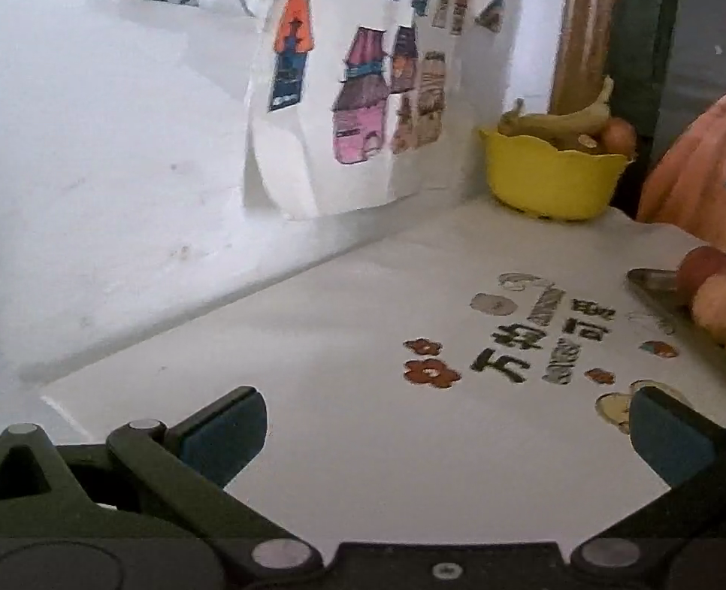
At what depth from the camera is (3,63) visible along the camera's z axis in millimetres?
184

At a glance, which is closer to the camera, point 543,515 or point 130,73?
point 543,515

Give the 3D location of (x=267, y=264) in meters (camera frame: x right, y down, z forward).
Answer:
(-0.069, -0.021, 0.401)

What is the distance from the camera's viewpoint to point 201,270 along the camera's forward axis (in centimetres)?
34.2

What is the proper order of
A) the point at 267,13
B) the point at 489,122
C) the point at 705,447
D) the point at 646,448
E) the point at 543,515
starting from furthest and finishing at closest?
the point at 489,122
the point at 267,13
the point at 543,515
the point at 646,448
the point at 705,447

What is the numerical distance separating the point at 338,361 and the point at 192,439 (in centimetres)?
20.2

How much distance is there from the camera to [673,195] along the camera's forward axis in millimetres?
932

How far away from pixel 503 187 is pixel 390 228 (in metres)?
0.21

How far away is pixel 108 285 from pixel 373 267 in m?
0.23

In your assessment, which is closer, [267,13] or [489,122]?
[267,13]

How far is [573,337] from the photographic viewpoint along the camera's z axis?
0.37 m

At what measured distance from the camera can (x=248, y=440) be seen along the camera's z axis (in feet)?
0.43

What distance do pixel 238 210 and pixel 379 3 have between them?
0.21m

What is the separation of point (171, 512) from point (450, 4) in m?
0.59

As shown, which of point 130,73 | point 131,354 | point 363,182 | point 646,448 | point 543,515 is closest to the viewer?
point 646,448

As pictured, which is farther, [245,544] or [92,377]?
[92,377]

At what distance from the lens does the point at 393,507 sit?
208 mm

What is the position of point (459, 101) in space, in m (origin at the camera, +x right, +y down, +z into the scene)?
(0.113, -0.232, 0.641)

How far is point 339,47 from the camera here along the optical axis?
394mm

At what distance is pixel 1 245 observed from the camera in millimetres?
213

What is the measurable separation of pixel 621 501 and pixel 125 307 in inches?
10.53

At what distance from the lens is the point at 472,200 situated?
2.442ft

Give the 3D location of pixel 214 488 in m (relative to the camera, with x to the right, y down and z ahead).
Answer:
(-0.023, 0.029, 0.080)
